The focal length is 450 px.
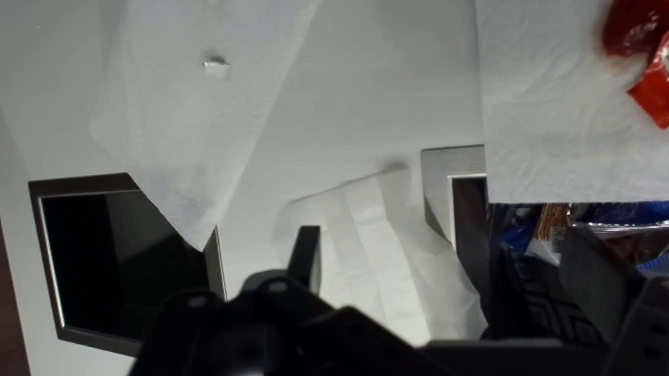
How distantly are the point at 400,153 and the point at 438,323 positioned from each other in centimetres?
11.0

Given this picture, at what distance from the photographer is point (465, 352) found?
0.09 m

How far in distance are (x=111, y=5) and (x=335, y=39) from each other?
0.23 m

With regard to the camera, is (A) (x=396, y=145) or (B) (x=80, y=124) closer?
(A) (x=396, y=145)

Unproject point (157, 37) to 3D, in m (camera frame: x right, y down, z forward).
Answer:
(-0.144, -0.123, 0.376)

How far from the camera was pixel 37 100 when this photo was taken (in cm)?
49.2

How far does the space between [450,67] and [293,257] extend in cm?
16.7

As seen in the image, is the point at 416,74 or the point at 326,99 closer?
the point at 416,74

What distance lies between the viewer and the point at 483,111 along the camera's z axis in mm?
244

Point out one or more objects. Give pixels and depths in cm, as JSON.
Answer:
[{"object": "ketchup tissue", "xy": [560, 115], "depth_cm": 22.3}, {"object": "creased tissue", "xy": [359, 236], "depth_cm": 30.1}]

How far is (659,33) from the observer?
0.643 ft

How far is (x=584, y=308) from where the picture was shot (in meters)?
0.14

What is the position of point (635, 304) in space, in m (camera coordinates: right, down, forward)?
(0.069, 0.027, 0.099)

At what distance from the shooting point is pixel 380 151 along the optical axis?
283mm

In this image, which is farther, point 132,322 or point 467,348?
point 132,322

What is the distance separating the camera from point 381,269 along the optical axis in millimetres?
295

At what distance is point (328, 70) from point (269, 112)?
2.25 inches

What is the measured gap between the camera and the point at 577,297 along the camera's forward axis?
0.477 ft
